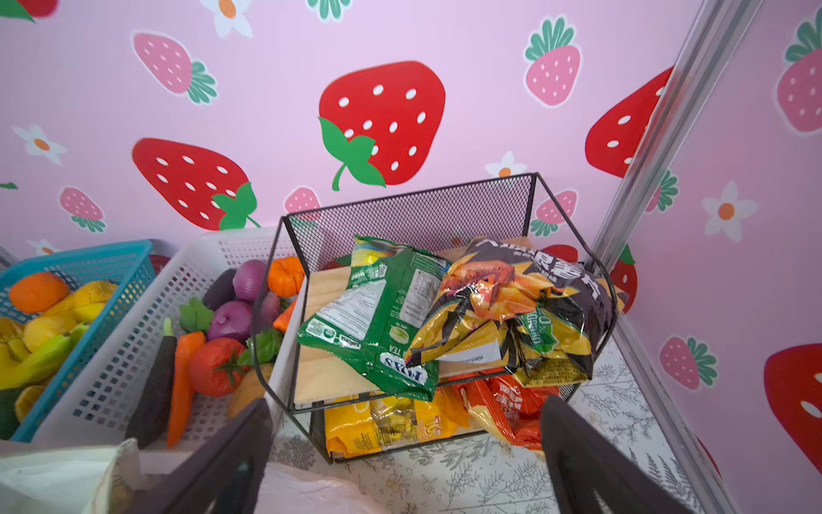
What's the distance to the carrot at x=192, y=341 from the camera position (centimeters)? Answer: 43.0 centimeters.
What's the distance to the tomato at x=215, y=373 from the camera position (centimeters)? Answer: 38.9 centimeters.
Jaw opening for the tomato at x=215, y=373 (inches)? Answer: 2.7 inches.
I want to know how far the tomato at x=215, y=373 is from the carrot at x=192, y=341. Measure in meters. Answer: 0.079 meters.
